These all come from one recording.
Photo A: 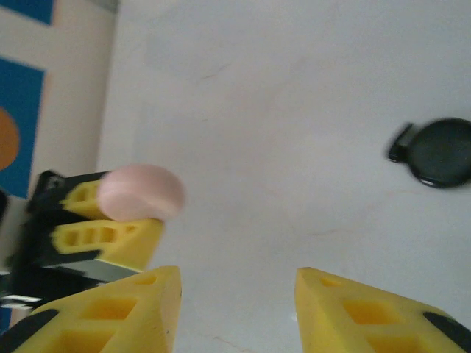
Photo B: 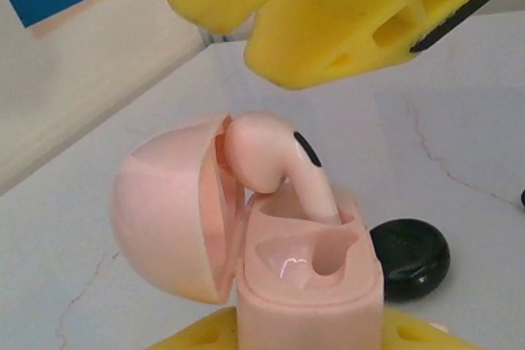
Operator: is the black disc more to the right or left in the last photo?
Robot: Right.
